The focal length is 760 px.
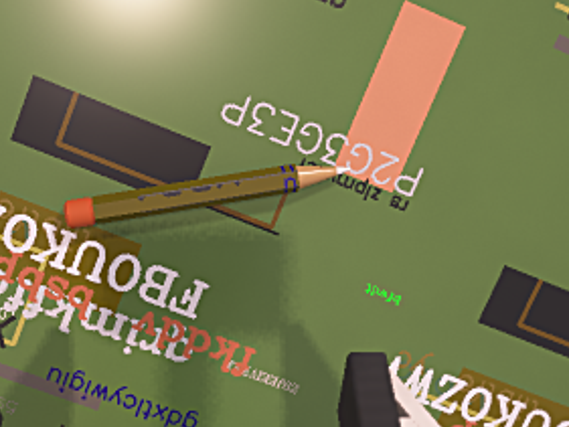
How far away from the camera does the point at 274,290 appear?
0.792 ft

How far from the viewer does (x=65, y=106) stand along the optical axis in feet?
0.731

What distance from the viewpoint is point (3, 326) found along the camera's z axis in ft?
0.752

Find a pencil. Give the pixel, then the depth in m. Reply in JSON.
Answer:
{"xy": [195, 193], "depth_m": 0.225}

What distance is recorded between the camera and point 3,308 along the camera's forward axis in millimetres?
228

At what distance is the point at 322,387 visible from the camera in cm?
24.9

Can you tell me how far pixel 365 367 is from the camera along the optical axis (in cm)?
12.8

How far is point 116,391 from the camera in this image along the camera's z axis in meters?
0.238

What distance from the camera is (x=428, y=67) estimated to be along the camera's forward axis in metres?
0.239
